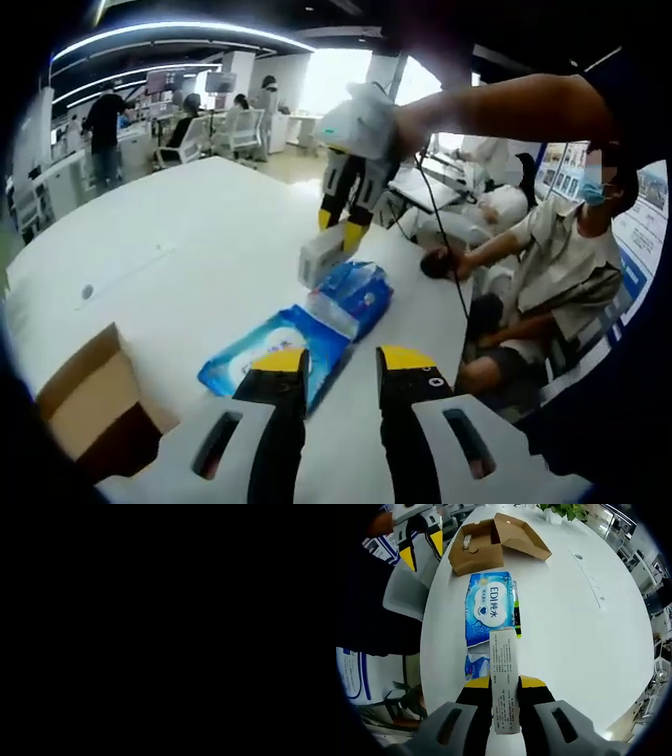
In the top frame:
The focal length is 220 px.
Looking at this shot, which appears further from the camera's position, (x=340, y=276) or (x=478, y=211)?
(x=478, y=211)

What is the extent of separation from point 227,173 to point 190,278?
557 millimetres

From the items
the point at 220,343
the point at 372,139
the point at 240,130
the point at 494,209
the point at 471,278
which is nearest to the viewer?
the point at 372,139

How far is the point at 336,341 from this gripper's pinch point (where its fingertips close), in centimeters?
16.6

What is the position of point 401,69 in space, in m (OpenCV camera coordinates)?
(0.208, -0.657, 0.584)

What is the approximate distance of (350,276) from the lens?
349mm

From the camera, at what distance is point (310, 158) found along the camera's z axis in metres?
3.908

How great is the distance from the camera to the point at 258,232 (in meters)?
0.480

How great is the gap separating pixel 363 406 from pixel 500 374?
1.734 ft

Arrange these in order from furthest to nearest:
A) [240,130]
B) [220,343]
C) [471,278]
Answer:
1. [240,130]
2. [471,278]
3. [220,343]

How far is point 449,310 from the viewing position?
0.410 m

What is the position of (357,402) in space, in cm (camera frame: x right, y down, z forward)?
(1.7, 19.7, 23.7)

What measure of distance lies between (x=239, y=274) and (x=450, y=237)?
4.341 feet

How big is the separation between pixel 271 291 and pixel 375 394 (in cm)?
23.3

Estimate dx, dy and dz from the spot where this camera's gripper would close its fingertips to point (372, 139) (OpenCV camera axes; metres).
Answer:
(0.030, -0.159, 0.072)

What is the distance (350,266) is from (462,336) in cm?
25.7

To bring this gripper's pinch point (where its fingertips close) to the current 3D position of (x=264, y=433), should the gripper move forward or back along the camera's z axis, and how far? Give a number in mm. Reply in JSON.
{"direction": "back", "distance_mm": 85}

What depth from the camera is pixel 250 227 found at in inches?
19.29

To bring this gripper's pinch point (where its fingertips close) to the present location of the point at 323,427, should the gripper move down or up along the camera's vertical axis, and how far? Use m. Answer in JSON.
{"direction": "down", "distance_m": 0.162}

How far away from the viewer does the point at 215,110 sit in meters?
2.472

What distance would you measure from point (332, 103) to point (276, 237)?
4.928 m

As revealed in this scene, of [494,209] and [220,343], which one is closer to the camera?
[220,343]

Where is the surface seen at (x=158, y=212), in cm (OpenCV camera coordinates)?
(-51.9, -10.4, 45.3)

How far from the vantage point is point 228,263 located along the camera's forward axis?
383 mm

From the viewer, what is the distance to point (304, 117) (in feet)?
12.746

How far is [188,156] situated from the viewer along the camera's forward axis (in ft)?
5.971

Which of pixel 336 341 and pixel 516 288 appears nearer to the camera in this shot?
pixel 336 341
